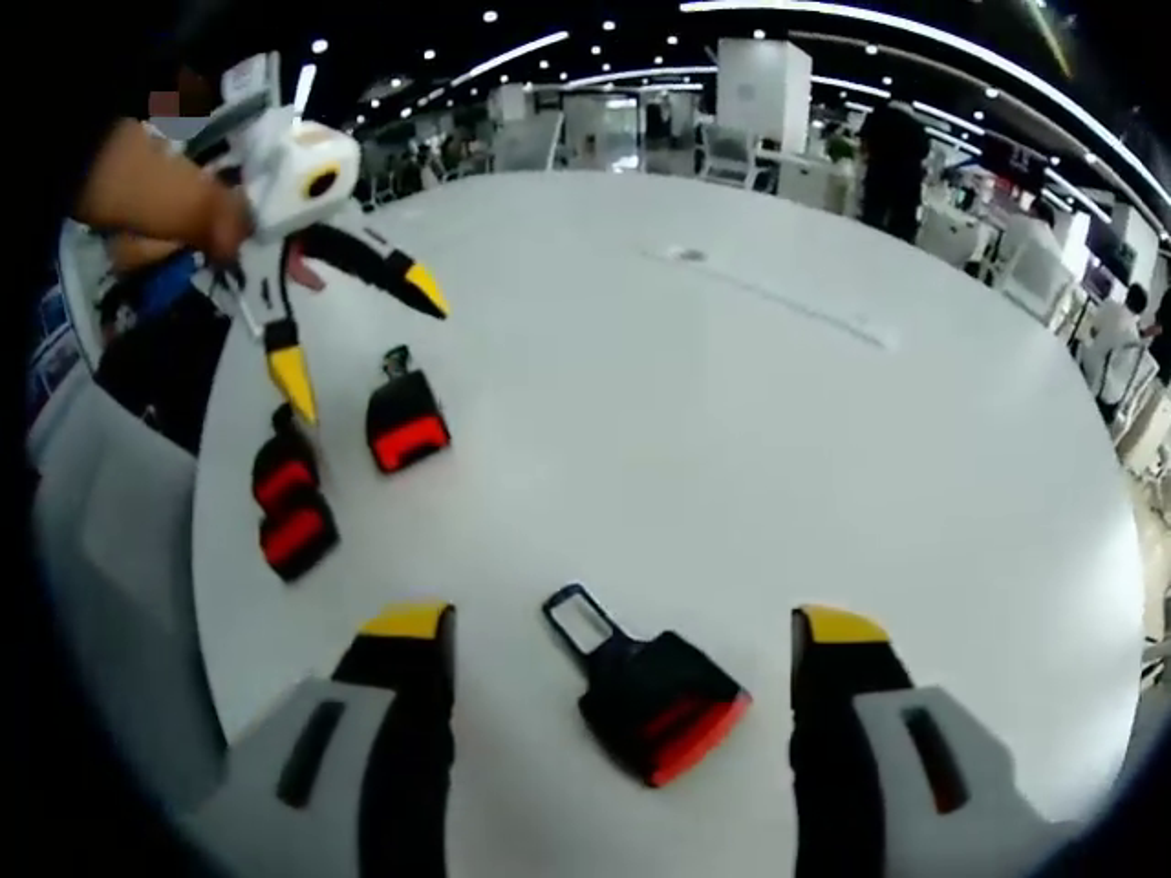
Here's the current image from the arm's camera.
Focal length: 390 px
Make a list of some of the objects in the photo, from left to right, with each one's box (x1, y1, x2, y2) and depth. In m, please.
1. white chair: [359, 168, 397, 212]; 3.981 m
2. black seat belt buckle: [366, 346, 452, 474]; 0.204 m
3. black seat belt buckle: [542, 584, 752, 787]; 0.106 m
4. white chair: [699, 124, 763, 190]; 2.446 m

